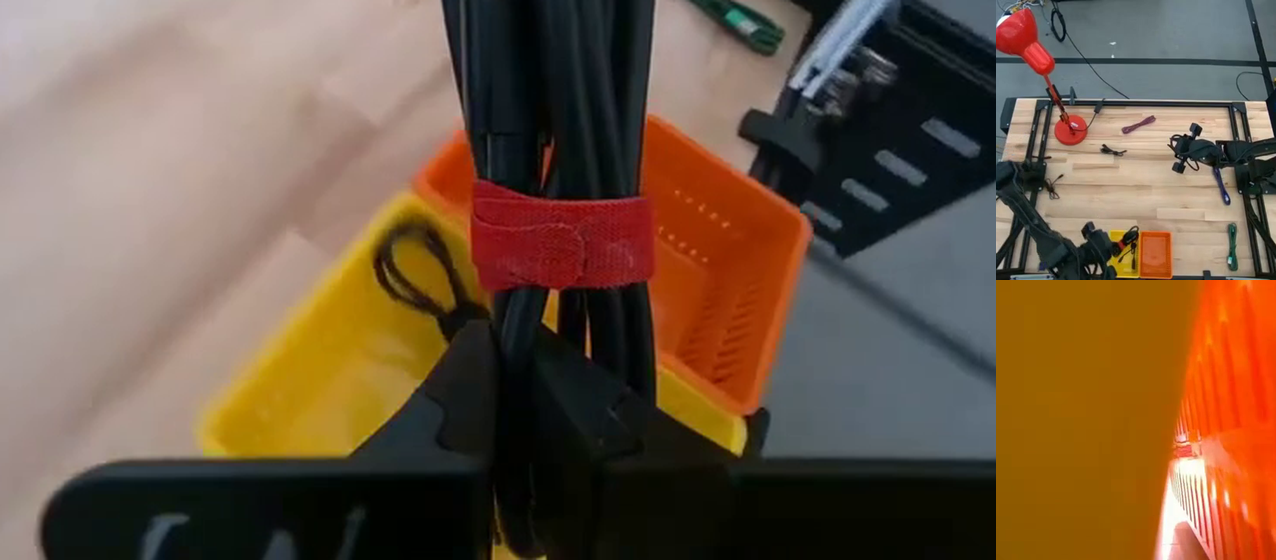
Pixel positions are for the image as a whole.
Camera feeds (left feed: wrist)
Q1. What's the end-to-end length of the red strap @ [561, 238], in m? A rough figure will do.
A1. Probably 0.03 m.

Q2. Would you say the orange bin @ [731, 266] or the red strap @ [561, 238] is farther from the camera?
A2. I think the orange bin.

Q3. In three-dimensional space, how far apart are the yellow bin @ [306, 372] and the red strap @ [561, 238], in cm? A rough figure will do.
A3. Somewhere around 15 cm.

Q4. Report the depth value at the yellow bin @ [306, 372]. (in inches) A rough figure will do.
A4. Roughly 8 in from the viewpoint.

